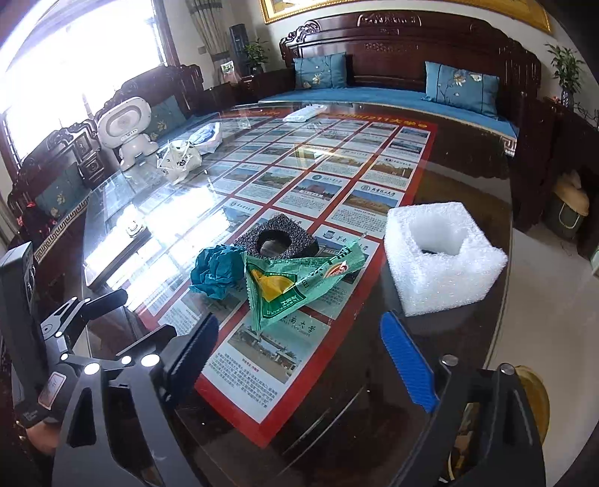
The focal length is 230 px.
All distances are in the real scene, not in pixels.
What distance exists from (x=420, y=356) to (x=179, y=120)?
7.570 feet

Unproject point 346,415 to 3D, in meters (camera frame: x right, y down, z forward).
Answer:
(0.034, 0.116, 0.131)

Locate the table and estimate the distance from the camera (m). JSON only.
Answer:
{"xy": [352, 399], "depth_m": 0.138}

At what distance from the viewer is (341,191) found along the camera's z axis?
12.15 inches

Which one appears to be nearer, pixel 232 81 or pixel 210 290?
pixel 210 290

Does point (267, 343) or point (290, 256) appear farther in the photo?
point (290, 256)

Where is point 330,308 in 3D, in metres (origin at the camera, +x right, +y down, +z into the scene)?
(0.028, 0.049, 0.194)

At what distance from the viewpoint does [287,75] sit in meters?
1.58

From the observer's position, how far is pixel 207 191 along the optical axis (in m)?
0.39

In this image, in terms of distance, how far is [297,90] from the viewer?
165.0cm

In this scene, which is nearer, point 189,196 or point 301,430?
point 301,430

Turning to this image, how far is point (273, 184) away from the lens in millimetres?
353

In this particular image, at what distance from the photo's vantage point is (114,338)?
0.667 ft

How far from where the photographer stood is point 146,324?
212mm

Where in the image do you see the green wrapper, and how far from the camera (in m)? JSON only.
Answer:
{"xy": [296, 281], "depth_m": 0.166}

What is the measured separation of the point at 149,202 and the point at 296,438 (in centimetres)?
51.0

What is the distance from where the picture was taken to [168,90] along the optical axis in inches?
58.45

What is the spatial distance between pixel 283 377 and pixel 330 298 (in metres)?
0.08

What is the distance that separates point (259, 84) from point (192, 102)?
759 mm

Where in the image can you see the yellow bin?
(539,397)
